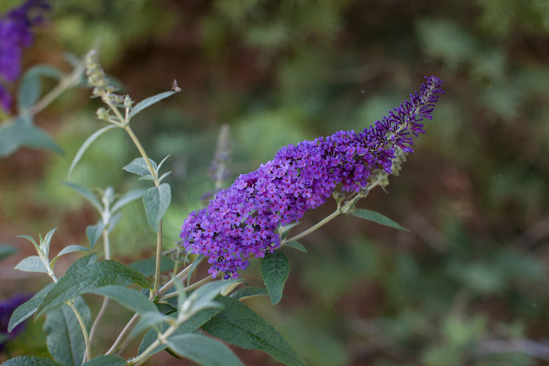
* **the green leaf at (91, 281) depth:** 14.0 inches.
